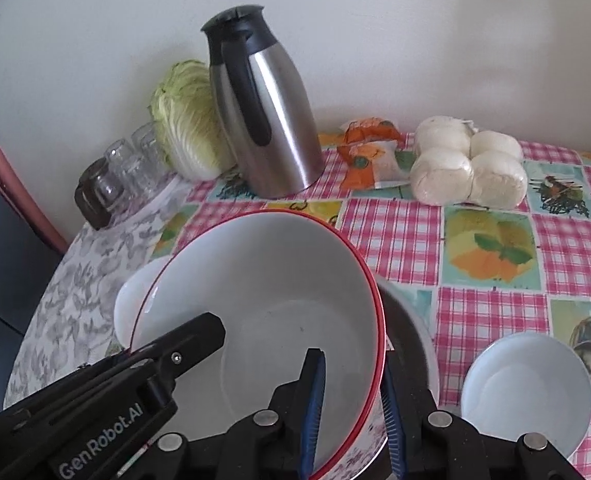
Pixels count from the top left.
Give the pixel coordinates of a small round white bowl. <528, 391>
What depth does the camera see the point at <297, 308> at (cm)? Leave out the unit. 15.7
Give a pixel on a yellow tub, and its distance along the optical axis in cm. yellow tub not found
